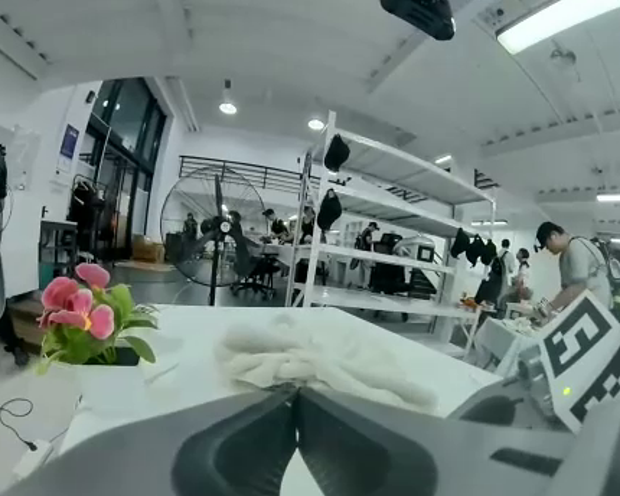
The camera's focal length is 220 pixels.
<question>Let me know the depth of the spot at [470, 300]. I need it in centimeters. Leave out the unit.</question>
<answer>216</answer>
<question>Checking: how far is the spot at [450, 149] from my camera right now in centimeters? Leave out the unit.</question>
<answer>263</answer>
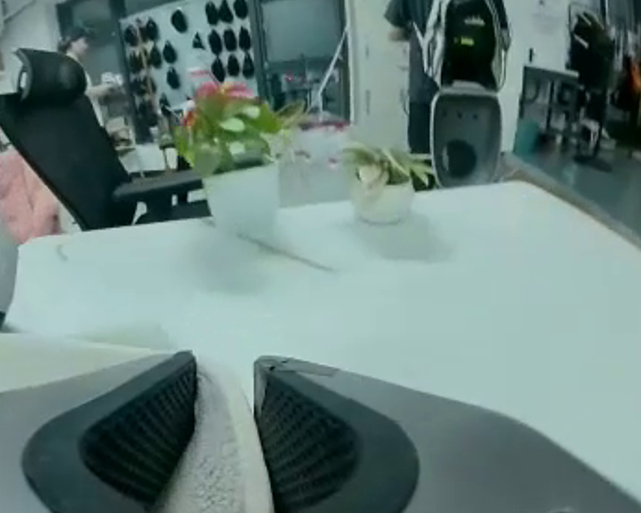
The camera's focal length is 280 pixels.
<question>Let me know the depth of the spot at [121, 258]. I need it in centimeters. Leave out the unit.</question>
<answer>22</answer>
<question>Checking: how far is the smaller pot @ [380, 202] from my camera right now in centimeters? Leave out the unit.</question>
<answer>26</answer>
